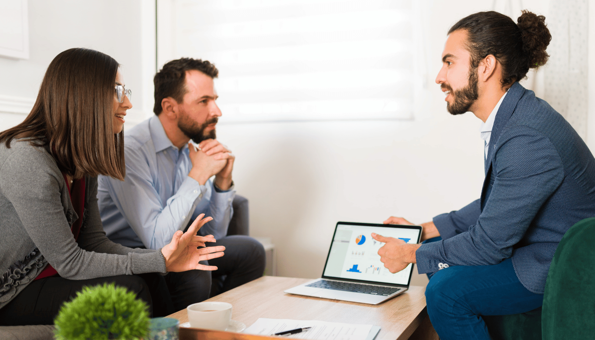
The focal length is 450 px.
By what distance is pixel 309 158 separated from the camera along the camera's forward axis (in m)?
2.52

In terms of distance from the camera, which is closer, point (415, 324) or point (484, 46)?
point (415, 324)

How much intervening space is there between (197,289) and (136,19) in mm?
1788

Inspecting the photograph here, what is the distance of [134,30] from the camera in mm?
2646

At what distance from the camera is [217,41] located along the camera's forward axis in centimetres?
266

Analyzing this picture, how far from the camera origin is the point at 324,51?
2.44 m

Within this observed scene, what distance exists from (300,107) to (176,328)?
1824 millimetres

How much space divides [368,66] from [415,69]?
0.25 meters

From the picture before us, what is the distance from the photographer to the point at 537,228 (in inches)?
47.0

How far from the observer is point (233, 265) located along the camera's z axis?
193 cm

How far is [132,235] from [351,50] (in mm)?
1442

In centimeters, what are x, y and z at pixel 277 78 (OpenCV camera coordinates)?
(-11, -52, 255)

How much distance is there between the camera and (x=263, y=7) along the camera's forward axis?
2.55 metres

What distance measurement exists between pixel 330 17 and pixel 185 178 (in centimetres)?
119

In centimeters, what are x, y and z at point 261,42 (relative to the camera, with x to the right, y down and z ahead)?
(-21, -74, 257)

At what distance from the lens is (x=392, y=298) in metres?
1.36

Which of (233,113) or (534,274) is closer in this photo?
(534,274)

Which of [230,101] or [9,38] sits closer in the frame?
[9,38]

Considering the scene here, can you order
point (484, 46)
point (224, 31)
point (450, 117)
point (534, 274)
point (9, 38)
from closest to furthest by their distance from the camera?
point (534, 274) → point (484, 46) → point (9, 38) → point (450, 117) → point (224, 31)

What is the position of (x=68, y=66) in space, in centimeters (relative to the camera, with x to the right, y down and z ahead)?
(-62, -28, 120)

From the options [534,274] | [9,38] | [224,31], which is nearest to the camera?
[534,274]

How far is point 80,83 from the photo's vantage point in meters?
1.20

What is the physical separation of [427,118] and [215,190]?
1.13m
